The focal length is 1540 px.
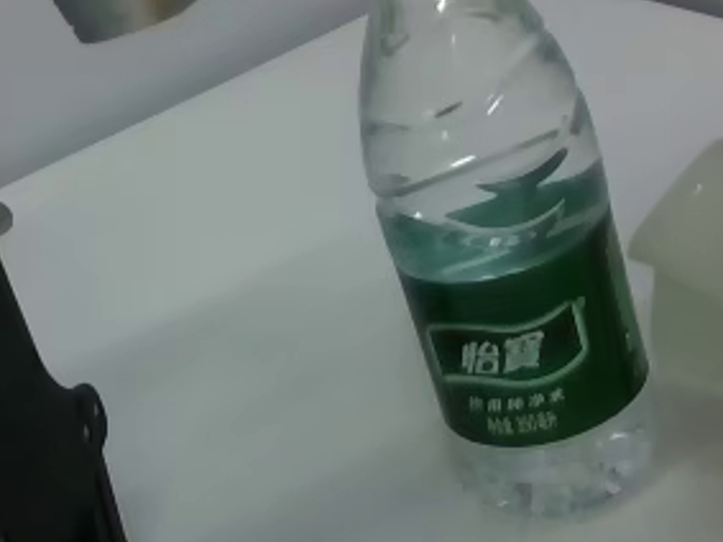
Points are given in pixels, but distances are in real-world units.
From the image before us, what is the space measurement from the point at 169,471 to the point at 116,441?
0.123 feet

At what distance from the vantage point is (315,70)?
2.693 feet

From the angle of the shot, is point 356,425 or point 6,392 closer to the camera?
point 6,392

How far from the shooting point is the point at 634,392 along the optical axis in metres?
0.420

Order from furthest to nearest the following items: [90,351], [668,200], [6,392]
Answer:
[90,351]
[668,200]
[6,392]

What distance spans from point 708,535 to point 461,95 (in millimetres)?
135

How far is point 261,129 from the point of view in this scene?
30.29 inches

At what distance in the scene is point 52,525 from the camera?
38.6cm

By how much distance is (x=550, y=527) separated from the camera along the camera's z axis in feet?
1.416

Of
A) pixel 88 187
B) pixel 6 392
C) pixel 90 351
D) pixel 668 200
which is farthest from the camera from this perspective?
pixel 88 187

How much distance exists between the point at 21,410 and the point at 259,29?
52.9 cm

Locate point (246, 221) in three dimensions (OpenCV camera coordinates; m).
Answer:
(-0.050, -0.022, 0.679)

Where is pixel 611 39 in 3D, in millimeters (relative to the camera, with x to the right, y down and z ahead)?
(114, -105, 733)

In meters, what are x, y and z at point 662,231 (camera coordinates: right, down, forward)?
(0.085, -0.011, 0.448)

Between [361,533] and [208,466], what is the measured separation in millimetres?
77

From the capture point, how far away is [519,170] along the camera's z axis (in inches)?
15.02

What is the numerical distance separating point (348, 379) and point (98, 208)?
0.251m

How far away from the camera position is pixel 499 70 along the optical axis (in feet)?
1.241

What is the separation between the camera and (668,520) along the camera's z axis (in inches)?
16.56

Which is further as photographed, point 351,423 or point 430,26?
point 351,423

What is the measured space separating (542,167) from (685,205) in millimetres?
88

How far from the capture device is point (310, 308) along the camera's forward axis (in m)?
0.589

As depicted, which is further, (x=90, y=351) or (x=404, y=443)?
(x=90, y=351)
